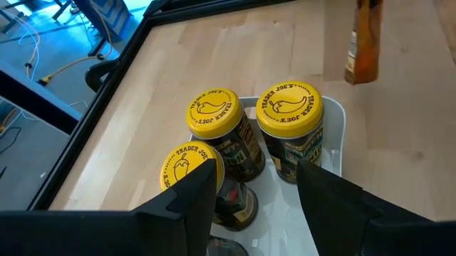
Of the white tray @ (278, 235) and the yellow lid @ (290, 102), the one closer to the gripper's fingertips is the yellow lid.
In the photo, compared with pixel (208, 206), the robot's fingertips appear higher.
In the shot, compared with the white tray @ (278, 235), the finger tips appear higher.
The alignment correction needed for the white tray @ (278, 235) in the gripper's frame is 36 mm to the right and 118 mm down.
